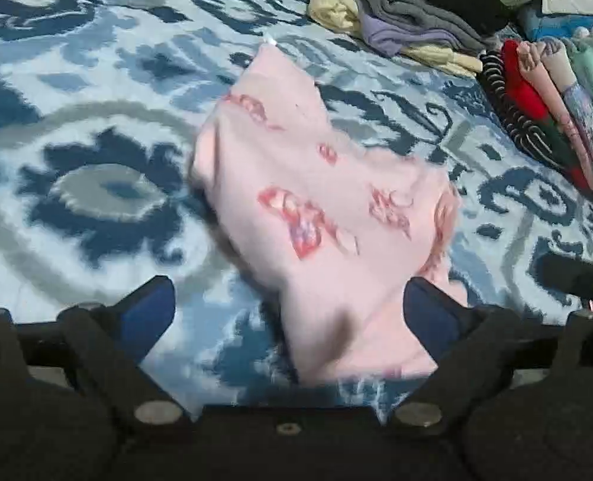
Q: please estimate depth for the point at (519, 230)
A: Approx. 398mm
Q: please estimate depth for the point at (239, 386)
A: Approx. 205mm
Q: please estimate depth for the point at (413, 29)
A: Approx. 445mm
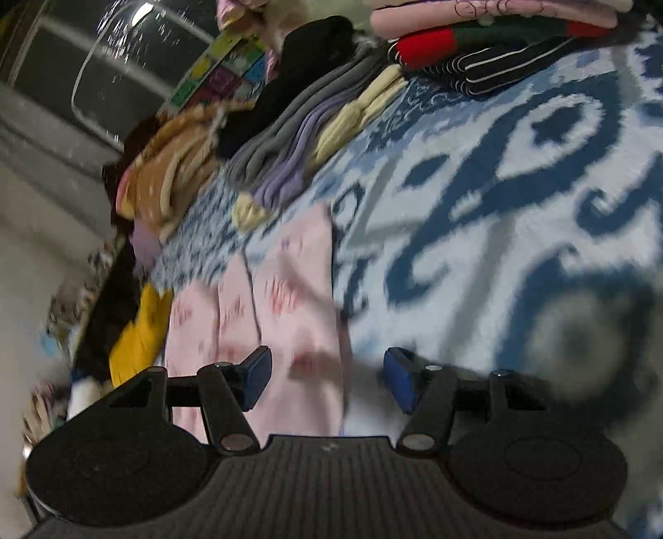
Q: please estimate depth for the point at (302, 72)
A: Approx. 281mm
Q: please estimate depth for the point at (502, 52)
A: Approx. 157mm
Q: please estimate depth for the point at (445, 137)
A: Approx. 201mm
